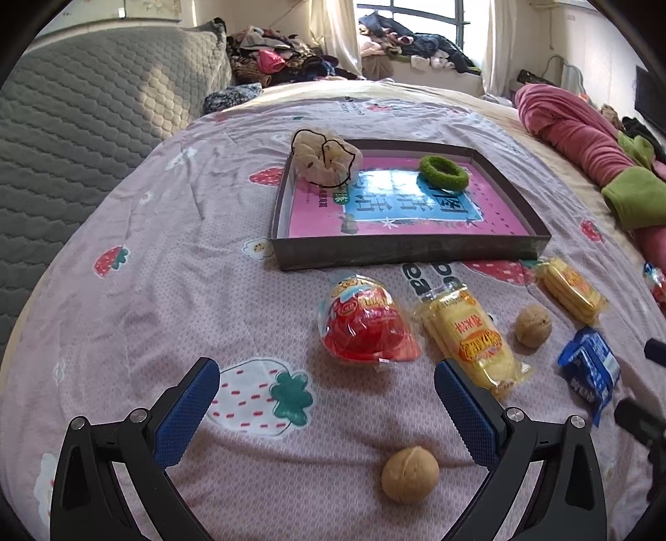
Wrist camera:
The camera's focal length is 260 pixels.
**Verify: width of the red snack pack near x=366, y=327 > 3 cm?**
yes

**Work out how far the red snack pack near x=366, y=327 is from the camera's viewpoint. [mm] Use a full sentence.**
Measured from the camera, the red snack pack near x=366, y=327 is 132 mm away.

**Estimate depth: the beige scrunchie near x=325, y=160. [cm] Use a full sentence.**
From the lens, the beige scrunchie near x=325, y=160 is about 29.7 cm away.

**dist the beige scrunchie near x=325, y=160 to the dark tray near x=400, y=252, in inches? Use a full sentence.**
A straight line from the beige scrunchie near x=325, y=160 to the dark tray near x=400, y=252 would be 6.4 in long.

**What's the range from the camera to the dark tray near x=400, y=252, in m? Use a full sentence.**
The dark tray near x=400, y=252 lies at roughly 0.222 m from the camera.

